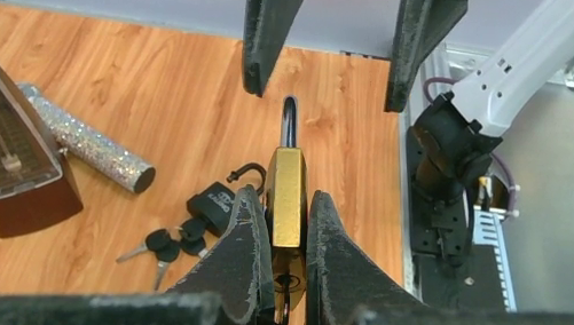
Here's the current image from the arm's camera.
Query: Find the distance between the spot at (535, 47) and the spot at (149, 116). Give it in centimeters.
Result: 48.5 cm.
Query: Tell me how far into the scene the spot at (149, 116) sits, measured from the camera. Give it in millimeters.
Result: 687 mm.
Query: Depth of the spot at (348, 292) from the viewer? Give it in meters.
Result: 0.077 m.
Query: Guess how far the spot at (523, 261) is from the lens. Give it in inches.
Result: 23.6 in.
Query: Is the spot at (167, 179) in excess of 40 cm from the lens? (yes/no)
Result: Yes.
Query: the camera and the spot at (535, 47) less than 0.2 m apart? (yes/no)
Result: No.
